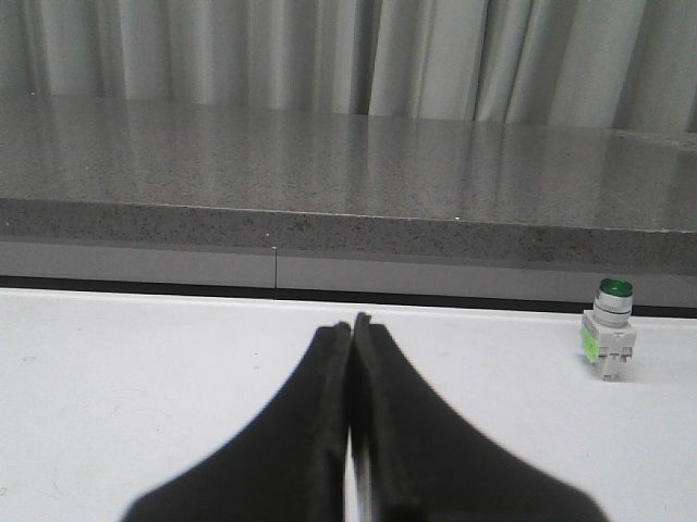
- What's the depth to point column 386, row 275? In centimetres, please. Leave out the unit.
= 54.5
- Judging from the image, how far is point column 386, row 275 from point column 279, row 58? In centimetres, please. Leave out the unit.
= 67.0
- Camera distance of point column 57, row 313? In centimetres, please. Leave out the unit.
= 49.7
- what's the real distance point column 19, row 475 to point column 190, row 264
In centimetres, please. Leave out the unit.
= 24.7
